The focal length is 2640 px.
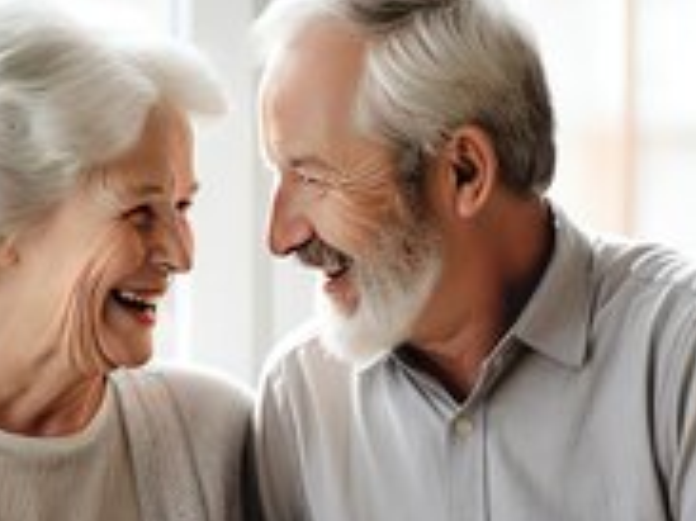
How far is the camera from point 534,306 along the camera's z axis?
2.23 meters

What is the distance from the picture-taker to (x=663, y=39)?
10.3 feet

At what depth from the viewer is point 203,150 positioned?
299 cm

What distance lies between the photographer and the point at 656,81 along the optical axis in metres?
3.15

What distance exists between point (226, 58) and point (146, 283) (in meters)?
0.79

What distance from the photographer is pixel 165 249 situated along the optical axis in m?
2.23

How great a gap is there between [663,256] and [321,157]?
0.31 meters

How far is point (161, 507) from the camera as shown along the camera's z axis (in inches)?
86.2

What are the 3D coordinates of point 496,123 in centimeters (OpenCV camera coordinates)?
(13, -12, 229)

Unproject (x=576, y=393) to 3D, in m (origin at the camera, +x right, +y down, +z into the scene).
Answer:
(0.19, 0.11, 2.22)

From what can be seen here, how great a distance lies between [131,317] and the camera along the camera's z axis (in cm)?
222

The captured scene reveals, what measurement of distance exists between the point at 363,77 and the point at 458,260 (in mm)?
177

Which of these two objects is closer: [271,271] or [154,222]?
[154,222]

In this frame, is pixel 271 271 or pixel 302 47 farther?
pixel 271 271

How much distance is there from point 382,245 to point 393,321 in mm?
65

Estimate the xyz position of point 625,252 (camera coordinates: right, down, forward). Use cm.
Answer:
(24, -1, 229)

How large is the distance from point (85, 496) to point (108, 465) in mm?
40

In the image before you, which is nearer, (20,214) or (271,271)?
(20,214)

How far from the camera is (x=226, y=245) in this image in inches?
117

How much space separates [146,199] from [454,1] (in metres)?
0.32

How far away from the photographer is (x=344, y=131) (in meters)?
2.29
